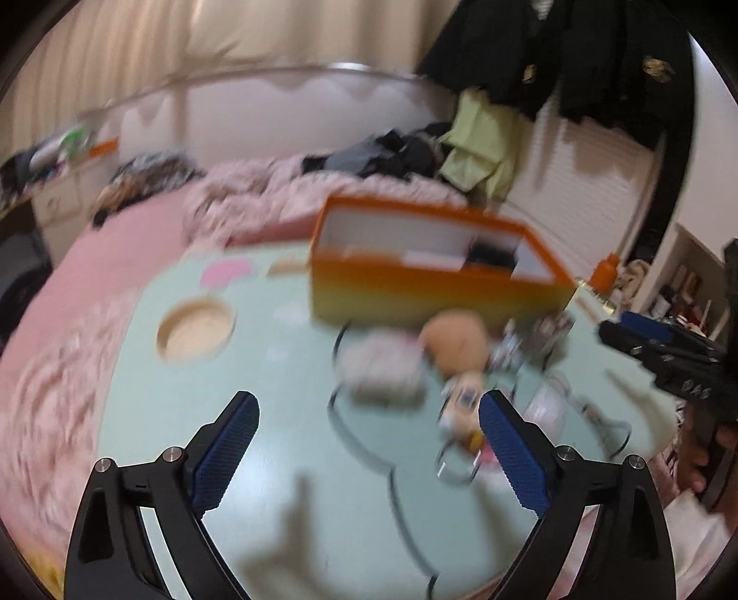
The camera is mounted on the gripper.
Estimate the real-world distance between the surface at <376, 345> and the surface at <520, 394>. Measure in metres.
0.125 m.

Is the surface at <437, 96> at a shallower depth than the surface at <376, 345>? Return a boolean.
False

From where this photo was taken, how far away is the surface at <538, 382>, in metres?
0.209 m.

Report the depth value at the surface at <513, 264>. Measure in metres.
0.283 m.

I wonder if the surface at <520, 394> is further away from the camera than the surface at <249, 111>. Return a boolean.
False

